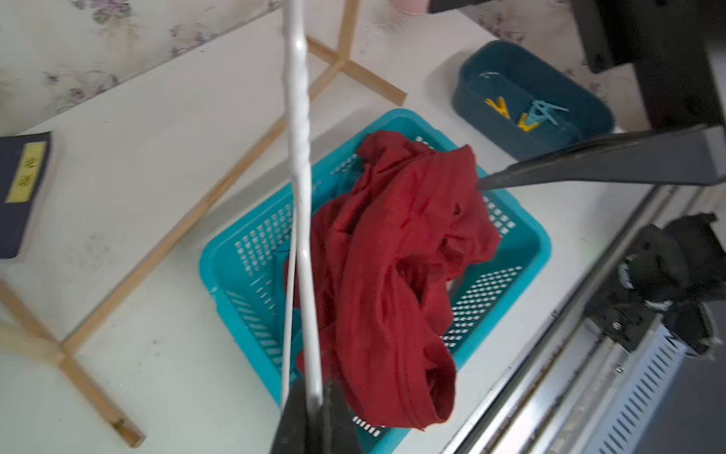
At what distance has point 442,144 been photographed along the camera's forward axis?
0.511m

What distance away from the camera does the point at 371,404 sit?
33.8cm

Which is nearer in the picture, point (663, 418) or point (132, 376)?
point (132, 376)

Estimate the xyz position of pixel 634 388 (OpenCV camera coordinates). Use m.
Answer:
(0.337, 0.186, 0.543)

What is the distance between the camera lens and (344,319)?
1.125 ft

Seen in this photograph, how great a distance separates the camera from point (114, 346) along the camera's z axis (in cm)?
43.8

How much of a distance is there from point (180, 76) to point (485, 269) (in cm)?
57.9

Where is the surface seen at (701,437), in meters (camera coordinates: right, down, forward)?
(0.402, 0.232, 0.535)

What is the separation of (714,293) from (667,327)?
11.4cm

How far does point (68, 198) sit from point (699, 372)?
35.03 inches

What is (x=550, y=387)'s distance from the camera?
1.723 feet

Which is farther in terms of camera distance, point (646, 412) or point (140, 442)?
point (646, 412)

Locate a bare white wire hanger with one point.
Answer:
[298, 88]

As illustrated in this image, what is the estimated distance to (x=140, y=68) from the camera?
0.624 m

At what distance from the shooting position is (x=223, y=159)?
1.848ft

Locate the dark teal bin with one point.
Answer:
(477,77)

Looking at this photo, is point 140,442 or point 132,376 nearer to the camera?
point 140,442

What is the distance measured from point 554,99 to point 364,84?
13.36 inches

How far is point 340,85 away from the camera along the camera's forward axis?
0.665 metres
